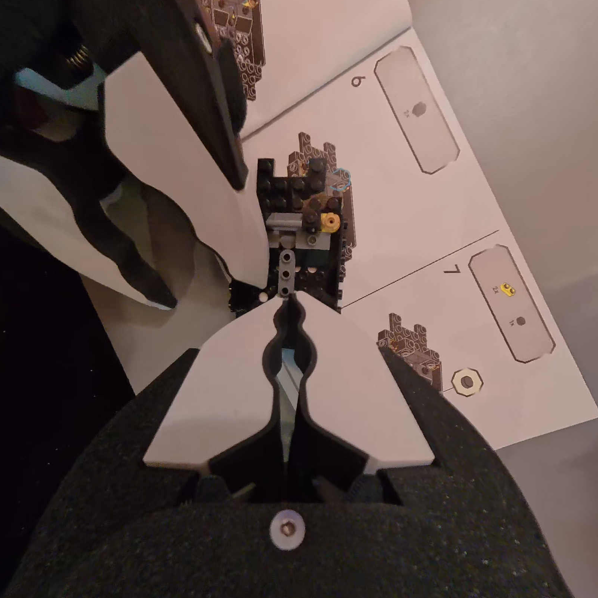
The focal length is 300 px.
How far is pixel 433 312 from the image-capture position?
145 millimetres

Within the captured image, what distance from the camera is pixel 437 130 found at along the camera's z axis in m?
0.142

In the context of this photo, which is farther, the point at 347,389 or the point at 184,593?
the point at 347,389

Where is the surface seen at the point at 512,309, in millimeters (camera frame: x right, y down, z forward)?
(98, 6, 140)

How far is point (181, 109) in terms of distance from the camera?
86 mm

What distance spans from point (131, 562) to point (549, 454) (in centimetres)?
17.9

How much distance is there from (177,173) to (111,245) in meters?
0.052

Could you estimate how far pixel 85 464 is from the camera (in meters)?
0.060

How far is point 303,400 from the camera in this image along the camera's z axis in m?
0.075

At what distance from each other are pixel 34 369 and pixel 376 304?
0.677 feet

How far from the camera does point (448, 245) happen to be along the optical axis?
0.143 m

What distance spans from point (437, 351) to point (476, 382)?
0.023 meters

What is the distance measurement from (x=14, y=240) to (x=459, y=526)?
247 mm

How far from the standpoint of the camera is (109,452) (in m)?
0.062

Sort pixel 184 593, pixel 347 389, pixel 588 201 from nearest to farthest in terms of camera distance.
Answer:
1. pixel 184 593
2. pixel 347 389
3. pixel 588 201

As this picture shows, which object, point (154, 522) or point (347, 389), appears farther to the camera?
point (347, 389)

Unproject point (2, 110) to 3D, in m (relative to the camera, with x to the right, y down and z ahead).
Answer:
(-0.086, -0.054, 0.091)

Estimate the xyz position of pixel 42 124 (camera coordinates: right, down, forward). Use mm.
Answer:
(-92, -62, 112)

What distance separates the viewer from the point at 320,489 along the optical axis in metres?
0.155

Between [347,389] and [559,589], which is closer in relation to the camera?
[559,589]

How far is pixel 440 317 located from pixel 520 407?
5.6 cm

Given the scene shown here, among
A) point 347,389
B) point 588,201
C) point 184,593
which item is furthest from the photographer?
point 588,201

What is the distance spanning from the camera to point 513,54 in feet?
0.450
